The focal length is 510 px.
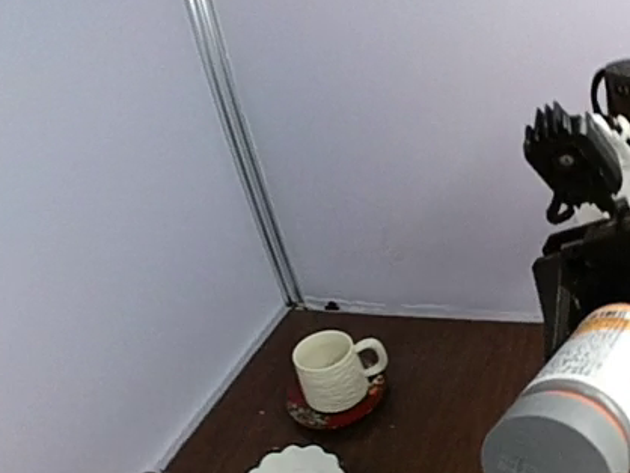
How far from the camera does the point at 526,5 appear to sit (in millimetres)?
593

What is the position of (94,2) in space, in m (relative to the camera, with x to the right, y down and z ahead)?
(-0.339, -0.348, 0.664)

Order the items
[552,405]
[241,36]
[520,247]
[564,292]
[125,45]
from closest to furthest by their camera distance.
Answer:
[552,405]
[564,292]
[125,45]
[520,247]
[241,36]

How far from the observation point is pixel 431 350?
0.79 metres

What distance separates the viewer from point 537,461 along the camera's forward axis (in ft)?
0.48

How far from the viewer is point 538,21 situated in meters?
0.59

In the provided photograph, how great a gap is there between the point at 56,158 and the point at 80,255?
136 millimetres

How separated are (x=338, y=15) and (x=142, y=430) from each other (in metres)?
0.71

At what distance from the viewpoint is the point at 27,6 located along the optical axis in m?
0.57

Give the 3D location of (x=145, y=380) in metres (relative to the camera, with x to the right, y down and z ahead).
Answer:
(-0.268, 0.221, 0.744)

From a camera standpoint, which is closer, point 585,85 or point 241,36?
point 585,85

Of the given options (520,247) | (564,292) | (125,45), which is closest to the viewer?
(564,292)

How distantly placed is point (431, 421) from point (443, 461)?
75 mm

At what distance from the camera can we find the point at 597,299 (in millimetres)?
238

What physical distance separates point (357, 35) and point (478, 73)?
0.19 meters

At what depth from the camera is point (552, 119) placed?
21.1cm

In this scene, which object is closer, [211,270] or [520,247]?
[520,247]

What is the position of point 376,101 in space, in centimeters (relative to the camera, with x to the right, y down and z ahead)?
(9.4, -21.4, 78.0)

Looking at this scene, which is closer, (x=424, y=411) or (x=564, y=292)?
(x=564, y=292)

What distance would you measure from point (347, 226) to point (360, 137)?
0.592 feet

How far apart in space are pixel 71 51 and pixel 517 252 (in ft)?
2.47

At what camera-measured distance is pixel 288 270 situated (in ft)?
3.44

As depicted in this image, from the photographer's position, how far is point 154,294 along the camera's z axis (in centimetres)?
77.2
